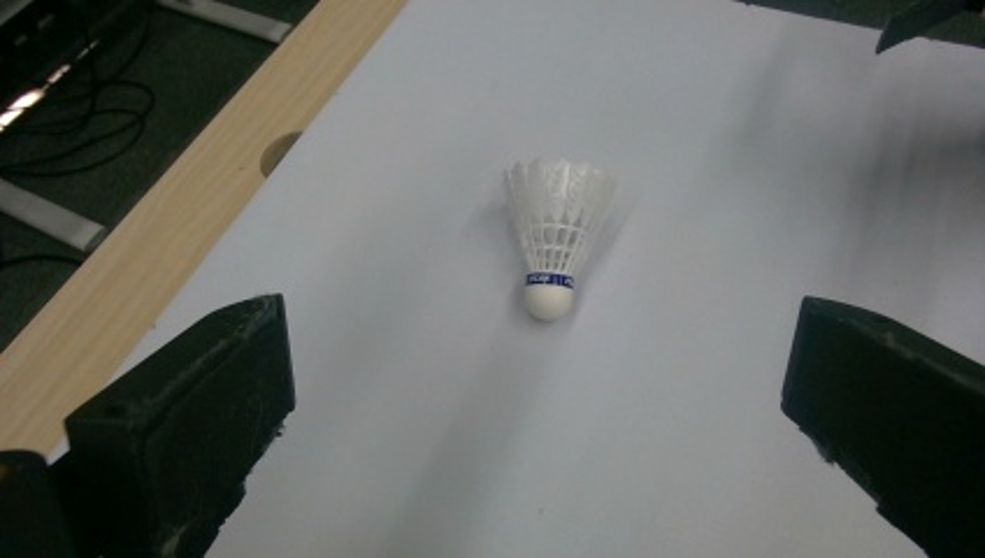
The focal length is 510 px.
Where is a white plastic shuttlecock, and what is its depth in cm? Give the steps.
Pixel: (563, 191)
Opposite edges: (561, 161), (561, 315)
Size in pixels = 315 − 161 = 154 px
Real size ≈ 8.1 cm
Distance from the camera = focal length × real size / size in pixels = 510 × 8.1 / 154 = 26.8 cm
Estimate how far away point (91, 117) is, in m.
1.375
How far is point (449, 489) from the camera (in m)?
0.249
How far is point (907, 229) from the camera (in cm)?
29.0
